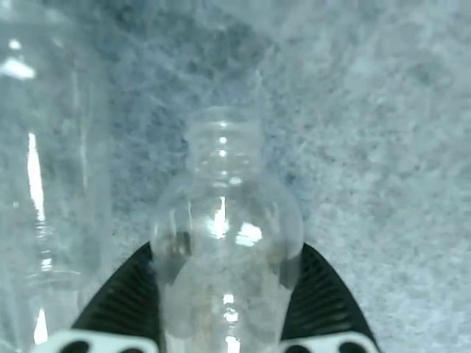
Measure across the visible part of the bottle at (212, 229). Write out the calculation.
Actual size ≈ 5.1 cm
Edge pixels: (154, 229), (302, 229)
Apparent size = 302 − 154 = 148 px
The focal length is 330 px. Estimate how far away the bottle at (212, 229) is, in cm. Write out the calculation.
Depth = focal length × actual size / apparent size = 330 × 5.1 / 148 = 11.4 cm
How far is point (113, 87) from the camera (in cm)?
10.1
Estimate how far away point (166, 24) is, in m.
0.09
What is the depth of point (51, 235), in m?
0.13
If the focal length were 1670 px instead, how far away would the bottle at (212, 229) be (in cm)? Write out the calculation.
Depth = focal length × actual size / apparent size = 1670 × 5.1 / 148 = 57.5 cm
